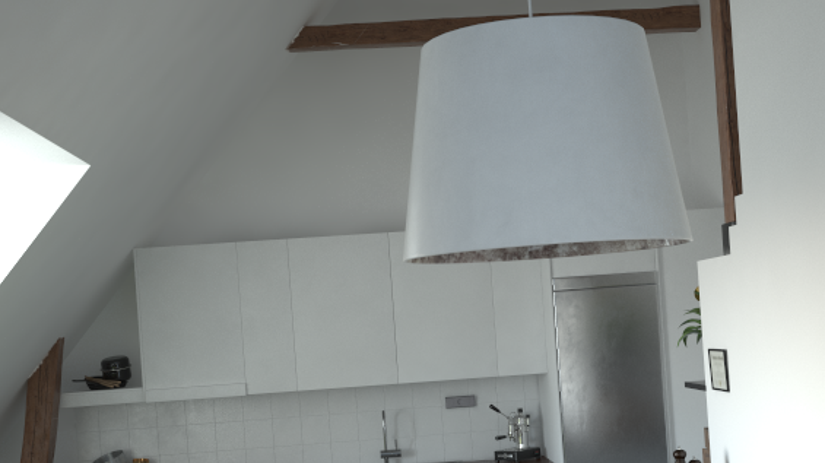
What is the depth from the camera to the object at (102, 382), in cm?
784.5
